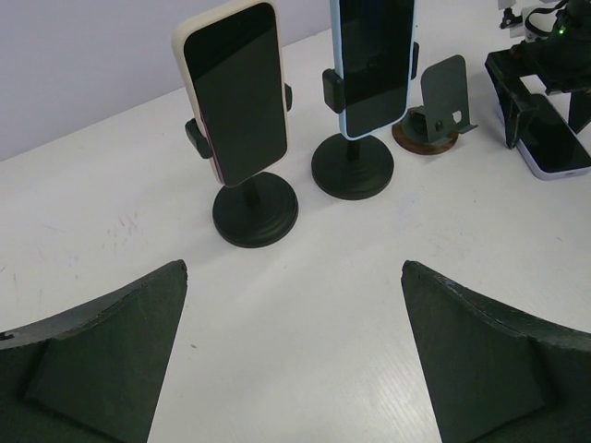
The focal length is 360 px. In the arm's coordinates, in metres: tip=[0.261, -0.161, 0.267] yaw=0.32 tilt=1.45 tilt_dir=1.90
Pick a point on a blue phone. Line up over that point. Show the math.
Blue phone: pixel (372, 29)
Spot straight below the gripper: (319, 379)
Offset right in the image ≈ 0.061 m
Offset up in the image ≈ 0.231 m
Image right, in the arm's axes = (cos(yaw), sin(yaw)) = (cos(0.32), sin(0.32)) = (0.949, 0.315)
Image up, in the arm's axes = (-sin(yaw), cos(yaw)) = (-0.315, 0.949)
Move = offset right × image right + offset up × image up = 0.061 × (0.949, 0.315) + 0.231 × (-0.315, 0.949) = (-0.015, 0.238) m
New position = tip + move = (0.261, -0.161) + (-0.015, 0.238) = (0.246, 0.077) m
Length of the move = √((-0.015)² + 0.238²) = 0.238 m
Lined up already (within 0.02 m)? 0.238 ≥ 0.02, so no
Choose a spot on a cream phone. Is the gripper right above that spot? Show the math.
Cream phone: pixel (226, 50)
Spot straight below the gripper: (319, 379)
Offset right in the image ≈ -0.045 m
Offset up in the image ≈ 0.157 m
Image right, in the arm's axes = (cos(yaw), sin(yaw)) = (cos(0.32), sin(0.32)) = (0.949, 0.315)
Image up, in the arm's axes = (-sin(yaw), cos(yaw)) = (-0.315, 0.949)
Move = offset right × image right + offset up × image up = -0.045 × (0.949, 0.315) + 0.157 × (-0.315, 0.949) = (-0.092, 0.135) m
New position = tip + move = (0.261, -0.161) + (-0.092, 0.135) = (0.169, -0.026) m
Length of the move = √((-0.092)² + 0.135²) = 0.163 m
Lined up (within 0.02 m)? 0.163 ≥ 0.02, so no
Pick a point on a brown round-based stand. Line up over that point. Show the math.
Brown round-based stand: pixel (409, 133)
Spot straight below the gripper: (319, 379)
Offset right in the image ≈ 0.138 m
Offset up in the image ≈ 0.321 m
Image right, in the arm's axes = (cos(yaw), sin(yaw)) = (cos(0.32), sin(0.32)) = (0.949, 0.315)
Image up, in the arm's axes = (-sin(yaw), cos(yaw)) = (-0.315, 0.949)
Move = offset right × image right + offset up × image up = 0.138 × (0.949, 0.315) + 0.321 × (-0.315, 0.949) = (0.030, 0.348) m
New position = tip + move = (0.261, -0.161) + (0.030, 0.348) = (0.291, 0.187) m
Length of the move = √(0.030² + 0.348²) = 0.349 m
Lined up already (within 0.02 m)? 0.349 ≥ 0.02, so no
